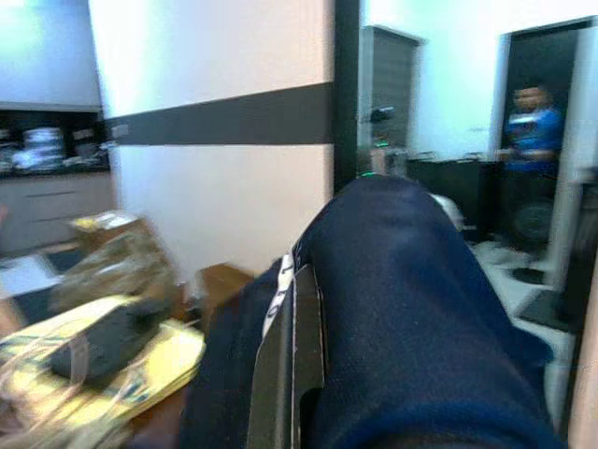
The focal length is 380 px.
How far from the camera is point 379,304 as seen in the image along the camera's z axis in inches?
2.96

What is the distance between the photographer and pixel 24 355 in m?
0.70

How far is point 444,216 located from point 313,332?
0.07 m

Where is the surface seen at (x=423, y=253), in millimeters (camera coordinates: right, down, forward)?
(30, 7, 95)

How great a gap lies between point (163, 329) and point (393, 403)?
2.634ft

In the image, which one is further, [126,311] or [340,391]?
[126,311]

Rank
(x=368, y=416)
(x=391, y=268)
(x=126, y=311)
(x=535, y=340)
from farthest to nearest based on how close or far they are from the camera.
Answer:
(x=126, y=311) → (x=535, y=340) → (x=391, y=268) → (x=368, y=416)

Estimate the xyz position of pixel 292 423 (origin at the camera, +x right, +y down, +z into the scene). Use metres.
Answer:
(-0.002, 0.033, 0.063)

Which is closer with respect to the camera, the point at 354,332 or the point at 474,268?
the point at 354,332

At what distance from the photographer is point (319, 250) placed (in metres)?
0.11

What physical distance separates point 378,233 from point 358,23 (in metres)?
1.31

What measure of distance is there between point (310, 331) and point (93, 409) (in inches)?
25.09

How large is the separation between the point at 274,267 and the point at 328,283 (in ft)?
0.23

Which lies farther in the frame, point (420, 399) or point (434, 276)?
point (434, 276)

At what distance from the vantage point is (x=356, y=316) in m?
0.08

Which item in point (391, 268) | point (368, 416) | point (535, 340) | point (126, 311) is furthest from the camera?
point (126, 311)

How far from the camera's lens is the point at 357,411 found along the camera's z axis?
0.200 ft

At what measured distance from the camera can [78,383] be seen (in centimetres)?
60.5

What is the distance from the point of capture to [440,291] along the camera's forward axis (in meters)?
0.09

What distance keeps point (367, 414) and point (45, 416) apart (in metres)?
0.67

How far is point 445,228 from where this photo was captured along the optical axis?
4.60 inches

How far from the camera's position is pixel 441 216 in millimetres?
123

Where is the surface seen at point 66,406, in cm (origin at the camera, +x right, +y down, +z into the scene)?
(-35.8, 27.7, 57.4)
